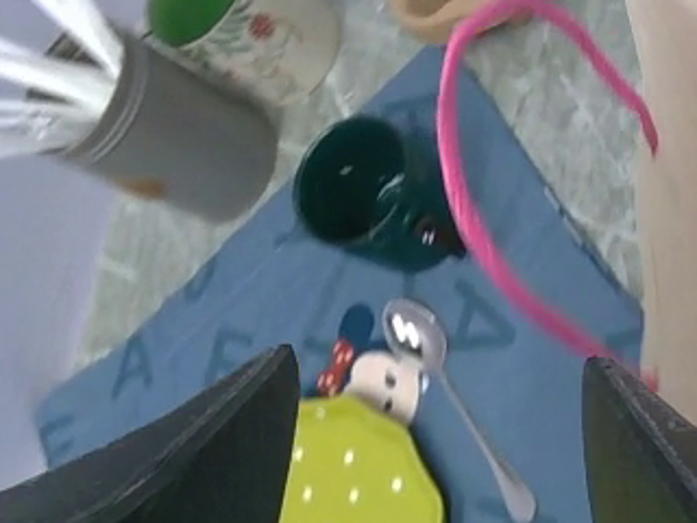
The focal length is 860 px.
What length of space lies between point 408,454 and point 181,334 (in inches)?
9.77

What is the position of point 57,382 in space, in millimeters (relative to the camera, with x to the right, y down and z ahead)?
(-253, 107, 792)

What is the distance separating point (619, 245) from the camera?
515 millimetres

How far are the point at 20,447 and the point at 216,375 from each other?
0.687 feet

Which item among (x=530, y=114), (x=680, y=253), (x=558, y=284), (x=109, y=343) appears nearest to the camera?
(x=680, y=253)

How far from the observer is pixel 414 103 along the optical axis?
2.091ft

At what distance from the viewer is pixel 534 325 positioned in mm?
531

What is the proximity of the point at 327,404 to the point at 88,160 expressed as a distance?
0.238 metres

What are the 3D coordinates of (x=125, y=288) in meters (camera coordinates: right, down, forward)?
(-0.192, 0.024, 0.778)

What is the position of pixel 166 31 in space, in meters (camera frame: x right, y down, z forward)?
(-0.136, -0.174, 0.674)

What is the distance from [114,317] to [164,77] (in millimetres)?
241

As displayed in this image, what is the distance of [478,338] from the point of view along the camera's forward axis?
0.552 m

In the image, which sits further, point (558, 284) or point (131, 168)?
point (131, 168)

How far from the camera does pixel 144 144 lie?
0.629 metres

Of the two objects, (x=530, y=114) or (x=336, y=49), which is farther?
(x=336, y=49)

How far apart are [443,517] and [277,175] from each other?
1.039 ft

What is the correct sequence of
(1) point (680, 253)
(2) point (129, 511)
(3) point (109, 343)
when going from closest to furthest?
(2) point (129, 511) < (1) point (680, 253) < (3) point (109, 343)

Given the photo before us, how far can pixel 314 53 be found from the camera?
689 mm

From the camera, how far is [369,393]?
0.589 m

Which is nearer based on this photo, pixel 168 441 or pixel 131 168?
pixel 168 441

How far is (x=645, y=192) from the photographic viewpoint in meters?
0.239

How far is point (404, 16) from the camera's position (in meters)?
0.587

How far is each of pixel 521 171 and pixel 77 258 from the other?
434mm
